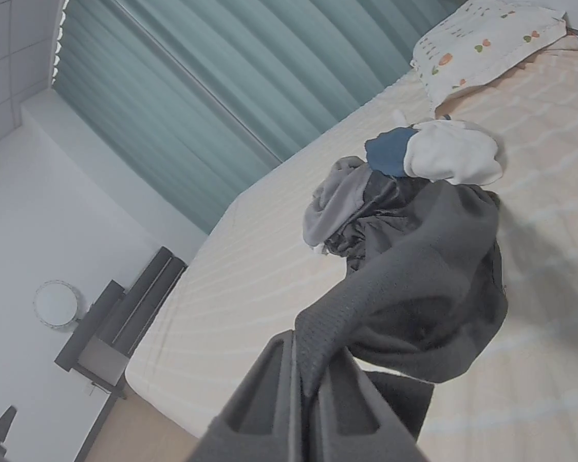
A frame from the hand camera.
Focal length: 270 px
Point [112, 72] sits 75.3 inches from the camera.
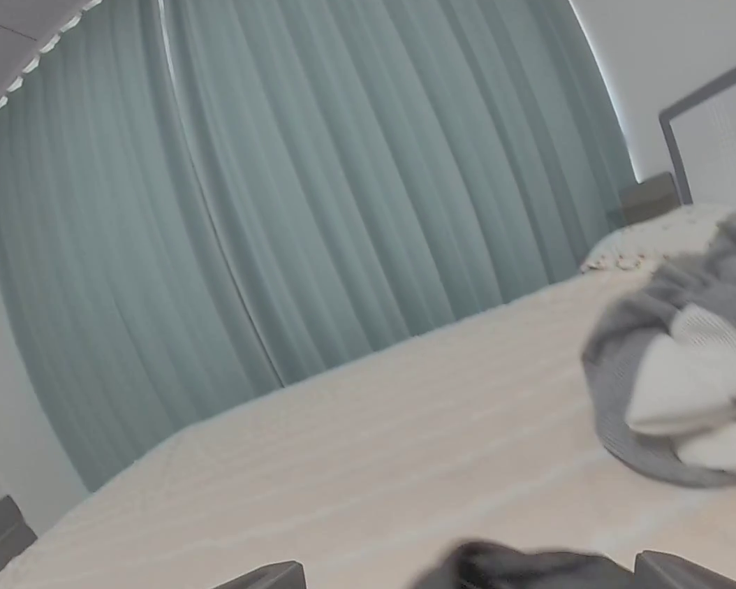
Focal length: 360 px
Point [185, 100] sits 61.9 inches from the camera.
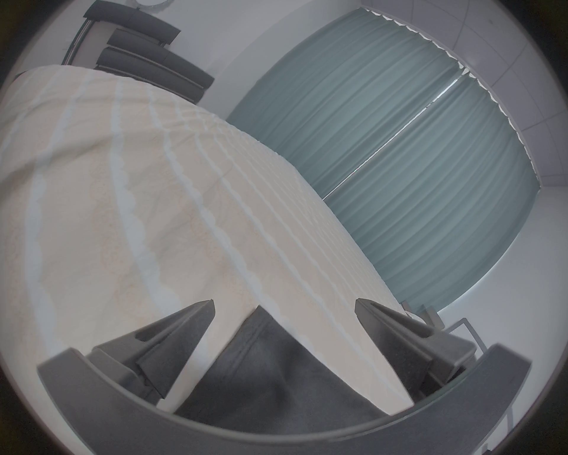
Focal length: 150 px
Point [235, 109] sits 65.1 inches from the camera.
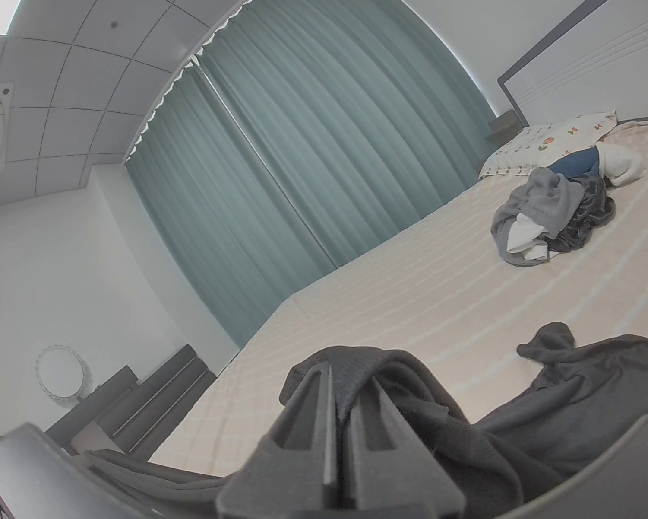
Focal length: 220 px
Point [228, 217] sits 79.0 inches from the camera.
